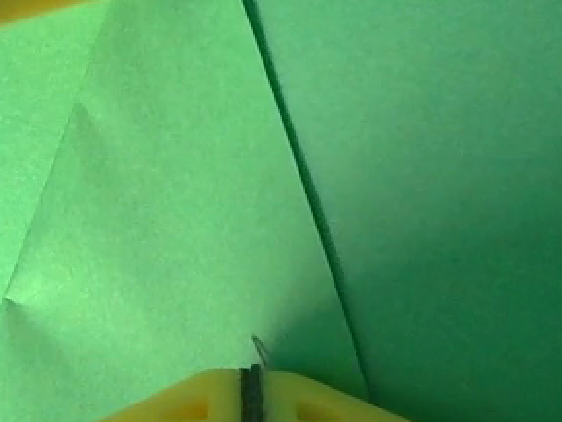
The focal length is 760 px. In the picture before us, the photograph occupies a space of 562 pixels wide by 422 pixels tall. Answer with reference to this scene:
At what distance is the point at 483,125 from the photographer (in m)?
0.081

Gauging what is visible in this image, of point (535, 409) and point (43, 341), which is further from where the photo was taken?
point (43, 341)

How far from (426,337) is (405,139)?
0.073 feet

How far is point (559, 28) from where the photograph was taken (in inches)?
3.01

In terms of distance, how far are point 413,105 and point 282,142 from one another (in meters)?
0.017

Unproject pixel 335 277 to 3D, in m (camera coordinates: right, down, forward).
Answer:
(0.006, 0.008, 0.092)

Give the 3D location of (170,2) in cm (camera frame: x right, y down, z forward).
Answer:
(-1.5, -2.8, 10.0)

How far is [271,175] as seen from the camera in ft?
0.311

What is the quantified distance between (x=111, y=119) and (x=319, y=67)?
34 mm

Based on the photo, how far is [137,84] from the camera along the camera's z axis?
0.342 ft

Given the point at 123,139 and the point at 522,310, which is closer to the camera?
the point at 522,310

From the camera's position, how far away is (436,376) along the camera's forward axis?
8.7cm

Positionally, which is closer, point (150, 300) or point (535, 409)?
point (535, 409)

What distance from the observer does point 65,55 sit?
4.35 inches

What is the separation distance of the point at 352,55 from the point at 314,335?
0.111ft

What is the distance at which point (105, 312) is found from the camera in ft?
0.362

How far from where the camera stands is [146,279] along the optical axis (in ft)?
0.348

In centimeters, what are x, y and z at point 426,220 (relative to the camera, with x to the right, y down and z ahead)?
(1.6, 0.1, 8.6)

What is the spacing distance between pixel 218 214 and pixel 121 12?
0.032 metres

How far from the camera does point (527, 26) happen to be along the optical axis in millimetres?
78

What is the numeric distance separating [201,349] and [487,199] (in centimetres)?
4.3
